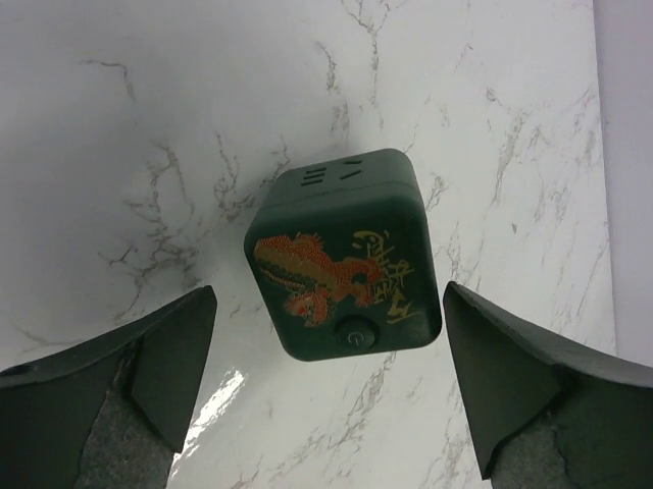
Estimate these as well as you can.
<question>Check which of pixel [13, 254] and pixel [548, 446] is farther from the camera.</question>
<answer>Pixel [13, 254]</answer>
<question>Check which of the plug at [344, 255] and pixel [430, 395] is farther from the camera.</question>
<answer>Pixel [430, 395]</answer>
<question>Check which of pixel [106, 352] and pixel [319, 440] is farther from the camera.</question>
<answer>Pixel [319, 440]</answer>
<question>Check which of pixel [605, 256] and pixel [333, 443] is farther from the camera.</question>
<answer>Pixel [605, 256]</answer>
